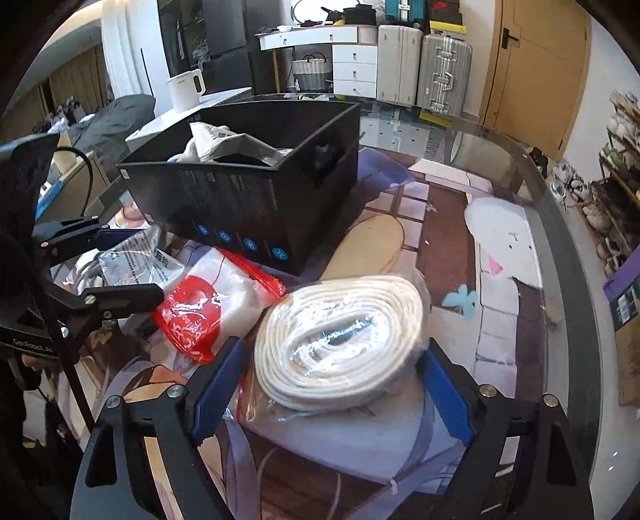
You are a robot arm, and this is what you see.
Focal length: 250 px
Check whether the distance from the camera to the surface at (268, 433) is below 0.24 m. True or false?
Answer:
true
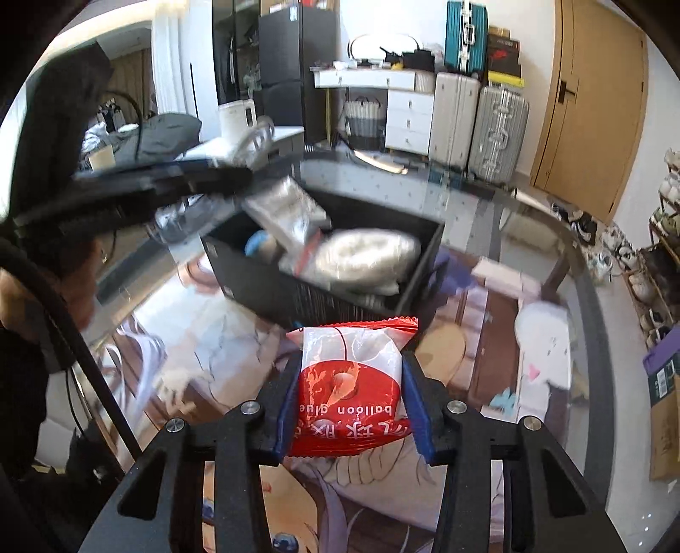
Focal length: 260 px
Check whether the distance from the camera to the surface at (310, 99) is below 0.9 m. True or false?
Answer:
false
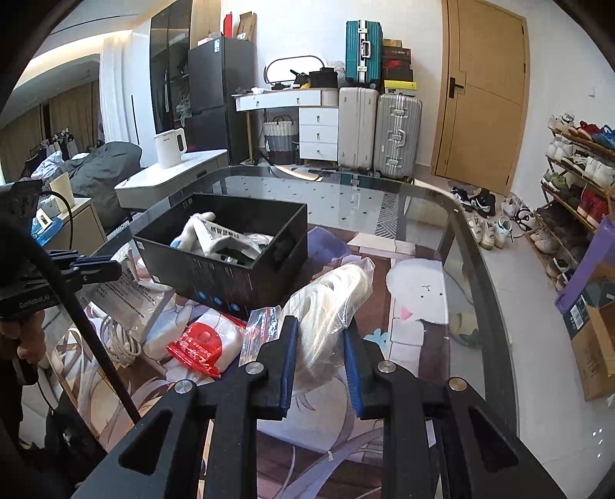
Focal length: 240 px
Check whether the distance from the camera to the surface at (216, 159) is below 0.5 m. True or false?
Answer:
false
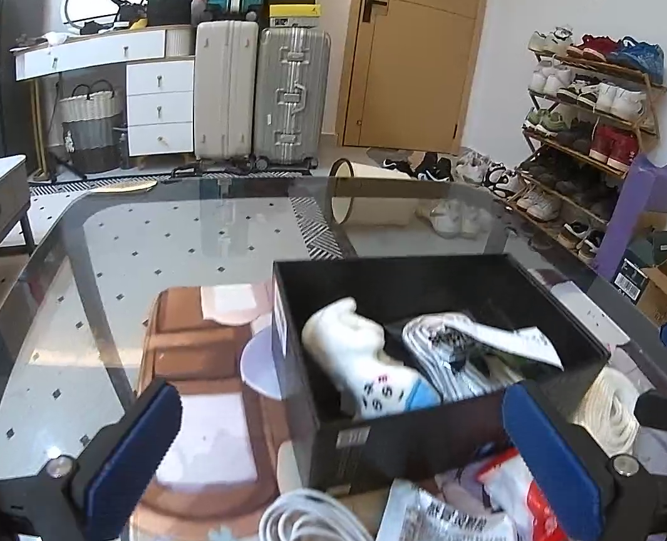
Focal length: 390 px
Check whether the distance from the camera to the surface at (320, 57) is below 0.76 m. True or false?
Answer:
false
